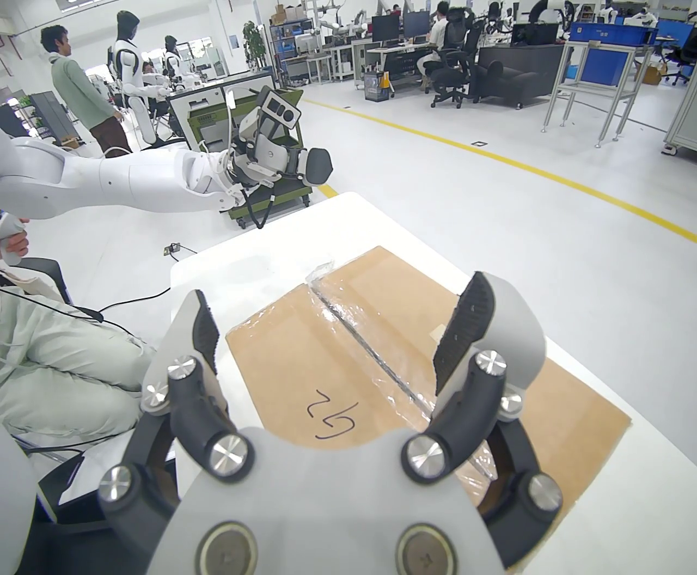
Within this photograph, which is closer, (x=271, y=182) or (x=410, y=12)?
(x=271, y=182)

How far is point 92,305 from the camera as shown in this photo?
1.617 m

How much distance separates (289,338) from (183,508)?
0.229 meters

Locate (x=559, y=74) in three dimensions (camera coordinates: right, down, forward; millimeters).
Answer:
(2073, -1923, 2115)

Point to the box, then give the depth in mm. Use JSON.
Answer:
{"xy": [381, 349], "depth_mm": 260}

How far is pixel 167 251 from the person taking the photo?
6.271 feet

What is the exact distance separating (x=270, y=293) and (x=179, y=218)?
2152mm

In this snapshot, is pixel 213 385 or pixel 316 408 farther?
pixel 316 408

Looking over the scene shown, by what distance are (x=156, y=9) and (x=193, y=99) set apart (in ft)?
16.529

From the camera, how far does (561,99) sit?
294.5 cm

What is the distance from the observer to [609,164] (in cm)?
183.7

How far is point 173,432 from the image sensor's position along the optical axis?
66 mm

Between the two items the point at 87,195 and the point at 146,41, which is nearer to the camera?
the point at 87,195

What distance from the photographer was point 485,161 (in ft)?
6.931

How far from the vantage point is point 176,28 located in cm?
438.0

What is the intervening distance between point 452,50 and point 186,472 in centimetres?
466.8

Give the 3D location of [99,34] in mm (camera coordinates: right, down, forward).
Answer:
(-4074, -4357, 3998)

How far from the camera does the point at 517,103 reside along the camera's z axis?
295.4 cm
